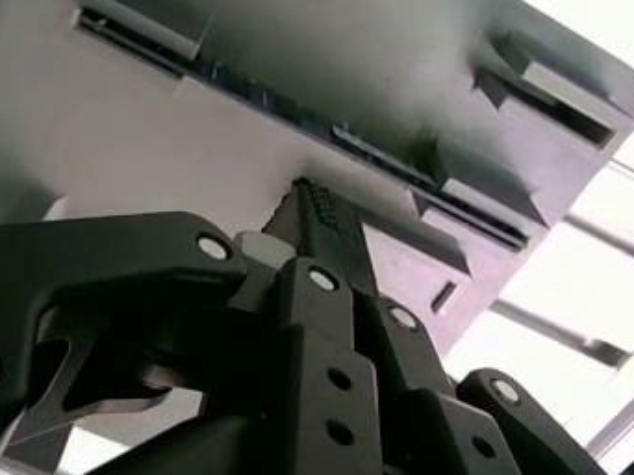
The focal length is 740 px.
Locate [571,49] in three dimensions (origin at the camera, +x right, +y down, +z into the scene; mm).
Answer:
(71, -52, 214)

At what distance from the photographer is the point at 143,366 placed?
11.1 cm

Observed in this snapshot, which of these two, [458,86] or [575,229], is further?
[575,229]

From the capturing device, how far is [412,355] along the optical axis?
0.123 meters

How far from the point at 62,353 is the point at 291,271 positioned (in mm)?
43

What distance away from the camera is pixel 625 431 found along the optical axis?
290 millimetres

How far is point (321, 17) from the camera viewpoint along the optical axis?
0.673 feet

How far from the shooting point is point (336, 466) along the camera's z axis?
0.261ft

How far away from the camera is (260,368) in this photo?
0.109 meters

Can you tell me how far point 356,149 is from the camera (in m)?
0.201

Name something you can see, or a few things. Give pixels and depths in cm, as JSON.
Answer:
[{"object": "dark strip", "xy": [392, 158], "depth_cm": 21.0}]

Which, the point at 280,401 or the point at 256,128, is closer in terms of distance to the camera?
the point at 280,401

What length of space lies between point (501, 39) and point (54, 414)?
16.1 cm

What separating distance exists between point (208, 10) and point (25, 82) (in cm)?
5.8

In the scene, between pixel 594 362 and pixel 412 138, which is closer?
pixel 412 138

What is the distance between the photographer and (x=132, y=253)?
108 millimetres

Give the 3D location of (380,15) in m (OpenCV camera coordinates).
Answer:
(0.017, -0.060, 0.206)

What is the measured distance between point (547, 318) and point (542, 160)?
6.5 cm
